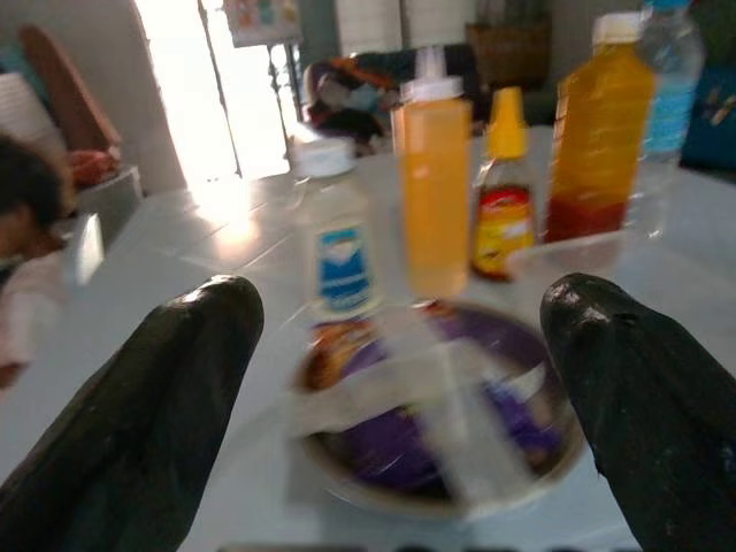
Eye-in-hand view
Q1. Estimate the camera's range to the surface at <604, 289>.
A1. approx. 8.7 centimeters

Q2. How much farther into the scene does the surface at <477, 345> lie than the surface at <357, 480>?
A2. approx. 7.4 centimeters

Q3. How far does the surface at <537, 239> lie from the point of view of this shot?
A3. approx. 45.6 centimeters

